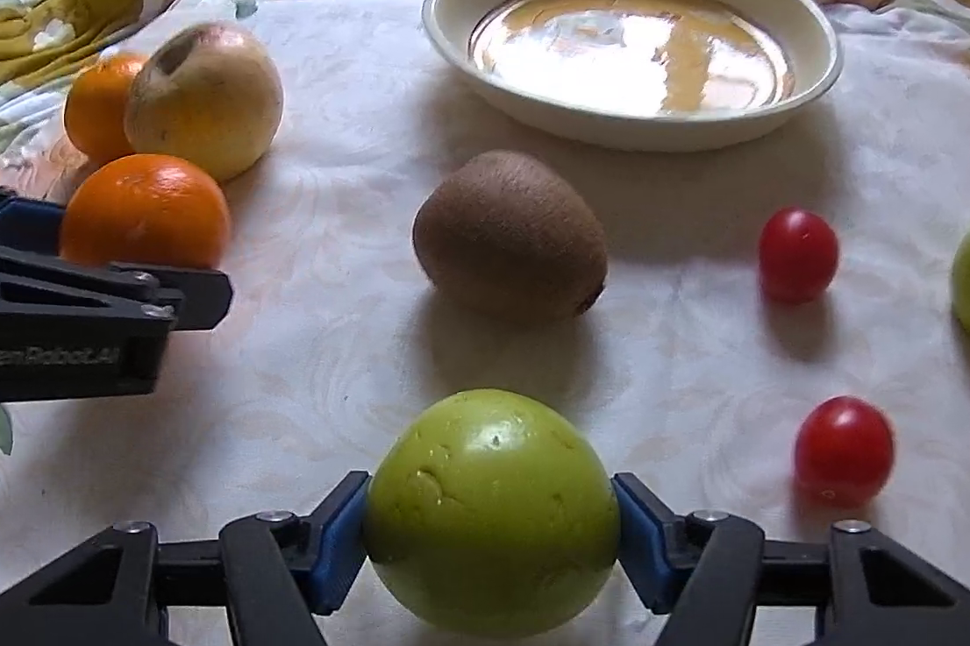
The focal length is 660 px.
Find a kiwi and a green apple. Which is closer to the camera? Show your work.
Kiwi: at (509, 240), depth ~ 18.5 cm
Green apple: at (489, 509), depth ~ 10.6 cm
Compare the depths: 10.6 < 18.5
Closer to the camera: green apple
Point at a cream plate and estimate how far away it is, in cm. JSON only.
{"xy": [636, 42], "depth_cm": 29.3}
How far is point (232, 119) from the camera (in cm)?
23.1
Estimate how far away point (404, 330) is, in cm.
20.8
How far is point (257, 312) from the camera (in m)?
0.217
